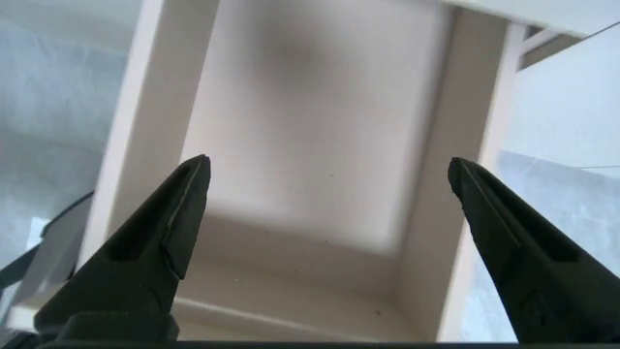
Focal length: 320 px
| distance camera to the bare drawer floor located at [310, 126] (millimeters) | 434 |
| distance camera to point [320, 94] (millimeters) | 435 |
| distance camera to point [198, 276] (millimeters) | 351 |
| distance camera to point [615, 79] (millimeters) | 263 |
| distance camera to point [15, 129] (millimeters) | 783 |
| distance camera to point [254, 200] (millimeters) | 427 |
